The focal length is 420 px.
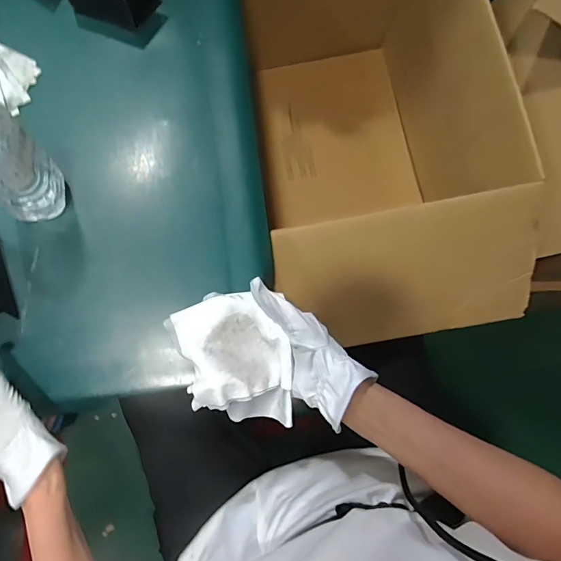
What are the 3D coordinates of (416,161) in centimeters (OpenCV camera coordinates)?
(28.0, -25.2, 92.8)

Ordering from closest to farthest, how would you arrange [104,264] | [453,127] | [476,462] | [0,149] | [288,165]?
[0,149], [476,462], [104,264], [453,127], [288,165]

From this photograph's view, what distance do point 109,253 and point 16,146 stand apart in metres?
0.152

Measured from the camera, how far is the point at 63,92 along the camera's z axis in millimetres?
510

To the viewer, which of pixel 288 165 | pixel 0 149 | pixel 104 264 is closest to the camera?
pixel 0 149

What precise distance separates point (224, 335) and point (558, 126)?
63.9 centimetres

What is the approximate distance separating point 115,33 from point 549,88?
66.2 cm

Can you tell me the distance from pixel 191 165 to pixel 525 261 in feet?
1.574

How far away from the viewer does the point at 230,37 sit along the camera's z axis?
542 mm

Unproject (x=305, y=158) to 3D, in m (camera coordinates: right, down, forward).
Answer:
(0.047, -0.265, 0.921)

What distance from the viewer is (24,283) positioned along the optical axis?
450mm

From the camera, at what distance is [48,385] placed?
43.2 centimetres

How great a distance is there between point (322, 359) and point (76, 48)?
0.504 metres

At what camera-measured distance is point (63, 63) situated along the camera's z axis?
517 mm

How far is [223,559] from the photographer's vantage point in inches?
18.07

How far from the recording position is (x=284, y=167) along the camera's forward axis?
91.3cm

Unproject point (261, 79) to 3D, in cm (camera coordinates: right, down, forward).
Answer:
(-4.7, -43.6, 91.0)

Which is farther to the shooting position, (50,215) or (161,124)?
(161,124)

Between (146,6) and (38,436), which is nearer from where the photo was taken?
(38,436)

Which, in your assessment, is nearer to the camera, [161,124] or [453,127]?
[161,124]

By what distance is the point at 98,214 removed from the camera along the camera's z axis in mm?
477

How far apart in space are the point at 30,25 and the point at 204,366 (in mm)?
509

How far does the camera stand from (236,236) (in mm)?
487
